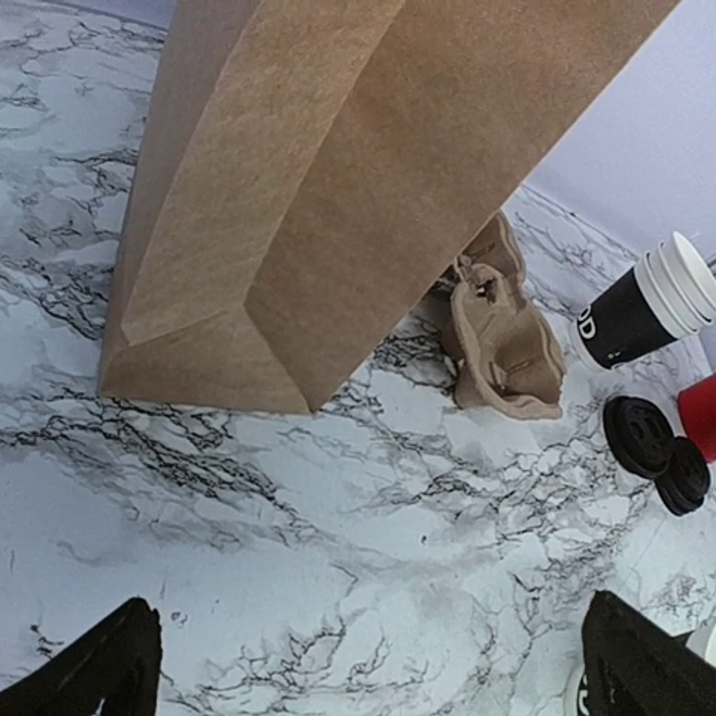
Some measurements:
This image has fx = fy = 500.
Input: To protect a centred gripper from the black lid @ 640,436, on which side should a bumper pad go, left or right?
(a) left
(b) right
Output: (b)
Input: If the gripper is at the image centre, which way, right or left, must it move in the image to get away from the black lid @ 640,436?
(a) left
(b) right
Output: (a)
